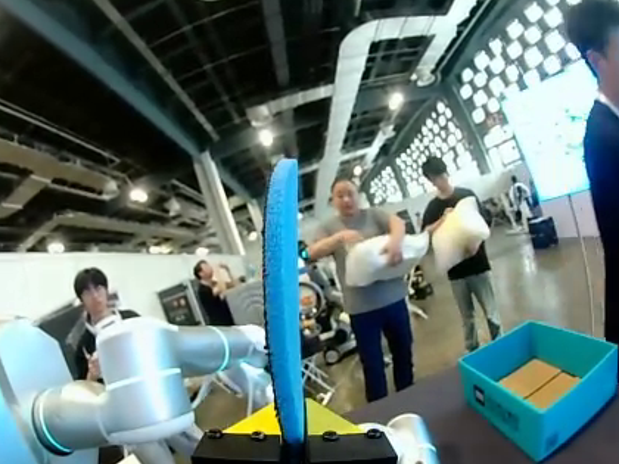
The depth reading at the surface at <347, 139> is 713cm.
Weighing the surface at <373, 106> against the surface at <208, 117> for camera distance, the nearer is the surface at <208, 117>.
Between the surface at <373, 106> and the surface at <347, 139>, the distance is 115cm.
